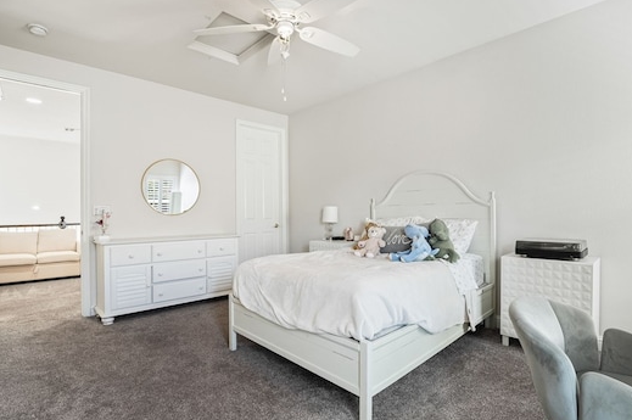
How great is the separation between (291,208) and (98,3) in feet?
11.2

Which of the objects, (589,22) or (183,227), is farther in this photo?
(183,227)

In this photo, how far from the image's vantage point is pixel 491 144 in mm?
3132

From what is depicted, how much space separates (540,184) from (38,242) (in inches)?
306

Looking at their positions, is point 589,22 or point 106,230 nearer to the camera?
point 589,22

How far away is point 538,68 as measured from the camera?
9.35 feet

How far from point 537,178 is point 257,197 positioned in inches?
144

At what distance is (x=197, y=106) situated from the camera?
454 centimetres

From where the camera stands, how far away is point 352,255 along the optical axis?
3081mm

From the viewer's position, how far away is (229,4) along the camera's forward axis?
2.58 metres

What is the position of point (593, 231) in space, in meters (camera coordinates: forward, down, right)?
(2.54, 0.18, 2.23)

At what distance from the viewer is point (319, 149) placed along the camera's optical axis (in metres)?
4.92

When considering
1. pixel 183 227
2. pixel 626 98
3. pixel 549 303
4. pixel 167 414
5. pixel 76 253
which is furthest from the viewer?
pixel 76 253

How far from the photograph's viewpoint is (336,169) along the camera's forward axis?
4.65m

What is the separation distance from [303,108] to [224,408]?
4.23 metres

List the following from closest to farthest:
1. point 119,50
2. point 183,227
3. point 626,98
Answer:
1. point 626,98
2. point 119,50
3. point 183,227

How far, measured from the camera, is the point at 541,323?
1.33 meters

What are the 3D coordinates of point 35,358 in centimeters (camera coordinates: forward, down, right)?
(260, 116, -217)

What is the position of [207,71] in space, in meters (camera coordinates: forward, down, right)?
(3.83, -1.55, -1.21)

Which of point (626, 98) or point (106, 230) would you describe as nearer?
point (626, 98)

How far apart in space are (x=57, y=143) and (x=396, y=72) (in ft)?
24.2

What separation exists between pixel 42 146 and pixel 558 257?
9.08 meters

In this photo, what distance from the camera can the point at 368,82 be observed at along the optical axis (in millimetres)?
4069
